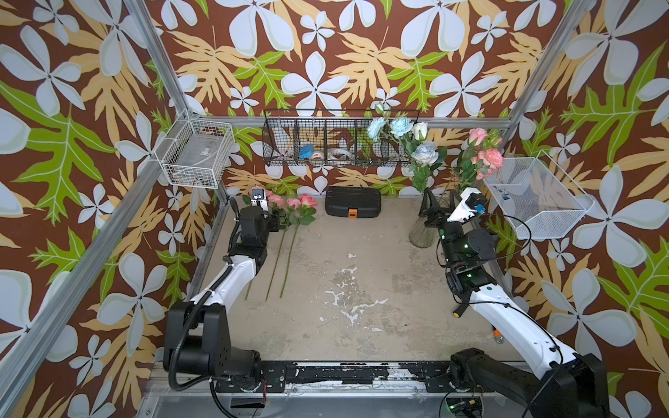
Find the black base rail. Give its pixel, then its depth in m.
(269, 377), 0.753 m
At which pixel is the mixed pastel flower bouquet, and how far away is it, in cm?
(424, 154), 78.7 cm
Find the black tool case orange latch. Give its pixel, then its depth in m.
(352, 202), 1.150 m
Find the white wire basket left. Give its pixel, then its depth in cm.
(195, 154), 86.5 cm
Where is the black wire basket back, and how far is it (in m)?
(302, 137), 0.991 m
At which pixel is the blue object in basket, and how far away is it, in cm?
(306, 151), 96.4 cm
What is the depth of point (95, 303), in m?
0.58
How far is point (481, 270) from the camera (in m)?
0.60
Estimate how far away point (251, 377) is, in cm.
64.4
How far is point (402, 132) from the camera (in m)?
0.79
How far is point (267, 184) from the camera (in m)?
1.21
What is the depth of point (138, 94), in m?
0.72
